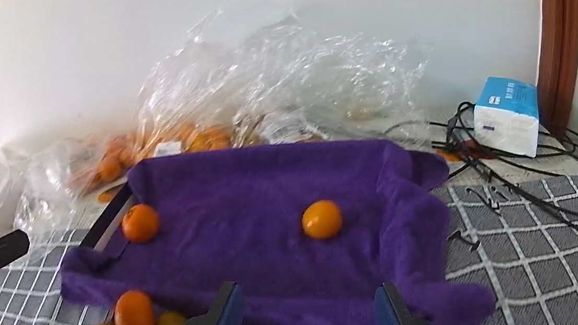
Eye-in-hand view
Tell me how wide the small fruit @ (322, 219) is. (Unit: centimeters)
about 3.6 centimeters
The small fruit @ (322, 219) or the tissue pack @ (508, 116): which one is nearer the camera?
the small fruit
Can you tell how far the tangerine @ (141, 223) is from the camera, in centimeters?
about 30.6 centimeters
